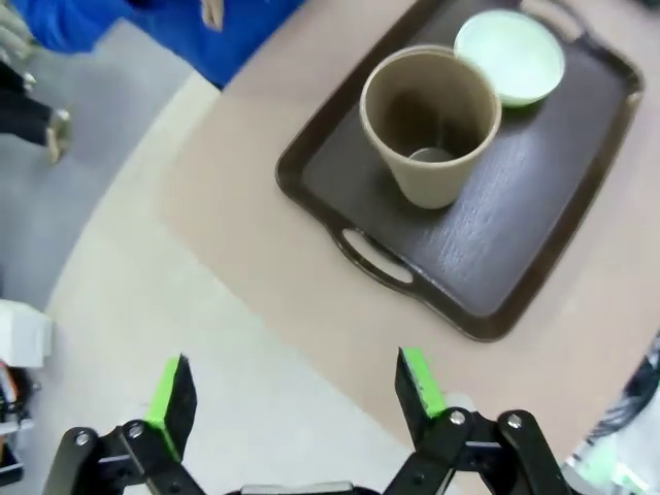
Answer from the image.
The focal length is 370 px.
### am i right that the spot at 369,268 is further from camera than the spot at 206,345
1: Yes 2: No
2

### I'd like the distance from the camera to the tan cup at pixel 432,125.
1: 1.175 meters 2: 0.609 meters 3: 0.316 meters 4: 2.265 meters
3

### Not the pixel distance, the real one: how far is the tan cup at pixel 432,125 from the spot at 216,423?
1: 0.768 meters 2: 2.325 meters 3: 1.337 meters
3

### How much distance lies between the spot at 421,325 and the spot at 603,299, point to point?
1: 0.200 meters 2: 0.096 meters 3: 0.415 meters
1

